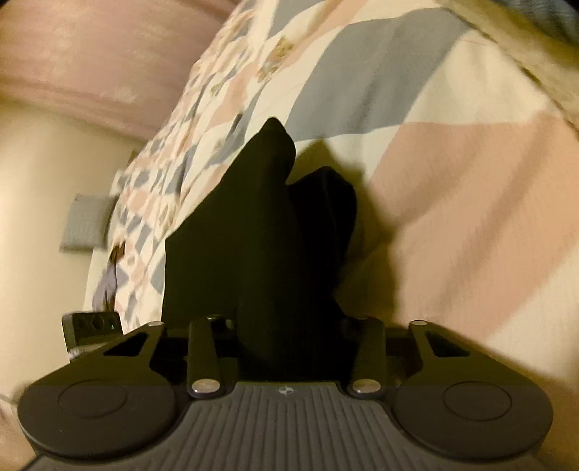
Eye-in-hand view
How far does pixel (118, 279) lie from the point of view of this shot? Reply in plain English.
Approximately 97.7 cm.
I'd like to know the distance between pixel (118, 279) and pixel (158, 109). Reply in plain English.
Around 155.7 cm, point to point.
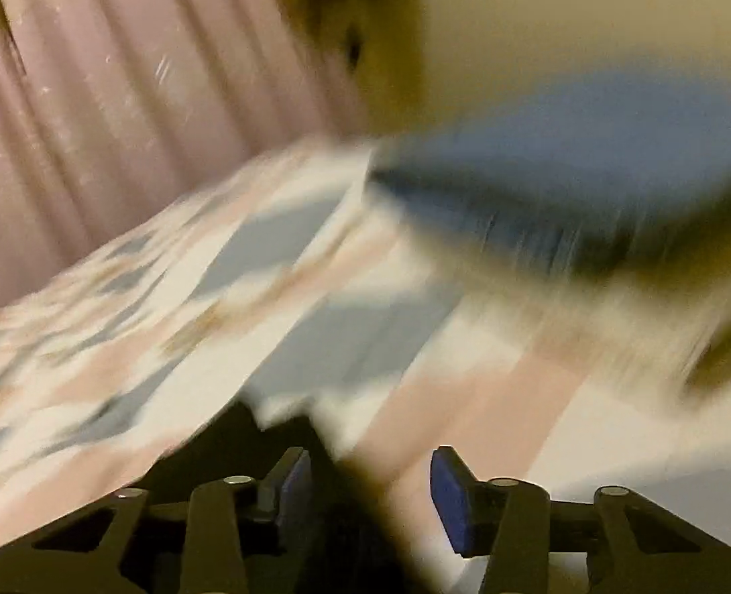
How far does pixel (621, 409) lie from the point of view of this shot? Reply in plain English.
Approximately 16.4 cm.
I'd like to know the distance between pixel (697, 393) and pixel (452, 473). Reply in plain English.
Around 10.8 cm, point to point.
